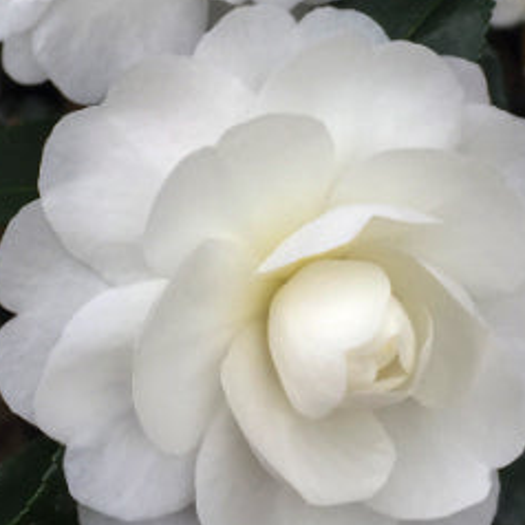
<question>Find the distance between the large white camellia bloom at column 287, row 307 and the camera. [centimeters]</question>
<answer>28.0 cm</answer>
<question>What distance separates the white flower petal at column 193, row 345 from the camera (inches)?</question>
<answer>10.9 in</answer>
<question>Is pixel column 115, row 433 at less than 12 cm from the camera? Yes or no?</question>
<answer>no</answer>
